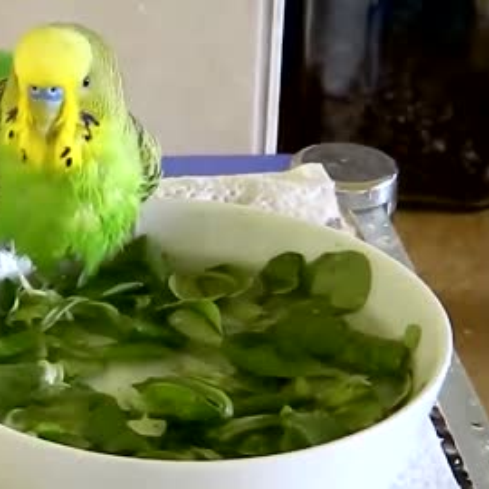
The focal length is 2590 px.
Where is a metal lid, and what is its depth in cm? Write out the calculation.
Location: (355, 172)
Edge pixels: (303, 149), (395, 194)
Span in pixels = sqrt((395 - 303)^2 + (194 - 149)^2) = 102 px
True span ≈ 3.5 cm
Distance = focal length * true span / span in pixels = 2590 * 3.5 / 102 = 88.9 cm
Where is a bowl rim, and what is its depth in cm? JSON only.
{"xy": [189, 466], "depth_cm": 64.6}
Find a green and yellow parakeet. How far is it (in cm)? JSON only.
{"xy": [40, 151], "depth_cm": 74.0}
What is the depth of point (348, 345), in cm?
71.5
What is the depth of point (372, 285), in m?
0.73
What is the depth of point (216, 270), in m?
0.76
